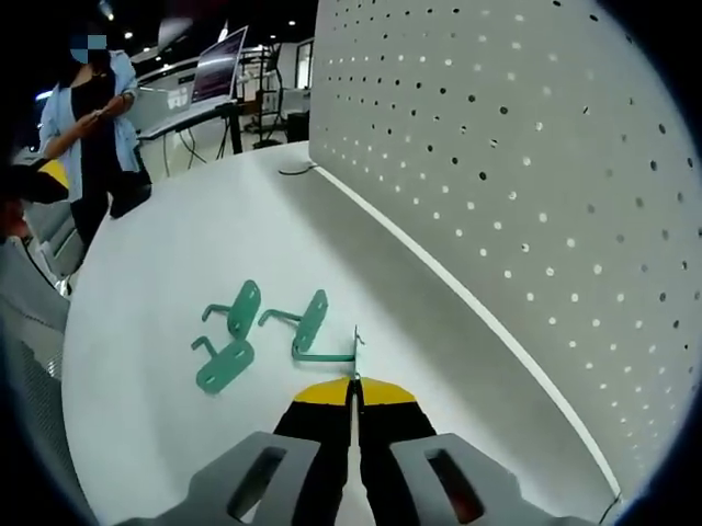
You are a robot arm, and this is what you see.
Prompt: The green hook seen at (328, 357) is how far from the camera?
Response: 143mm

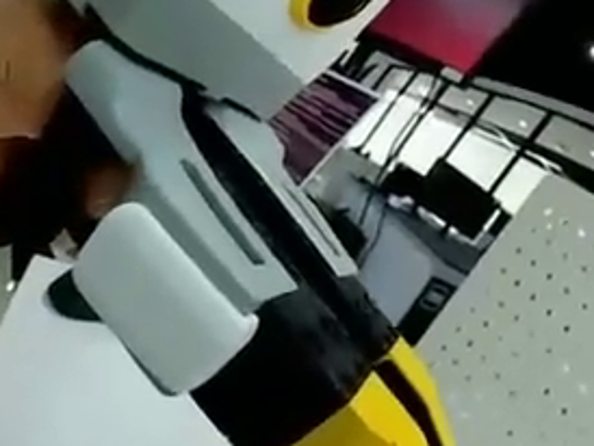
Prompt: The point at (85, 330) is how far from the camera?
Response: 434mm

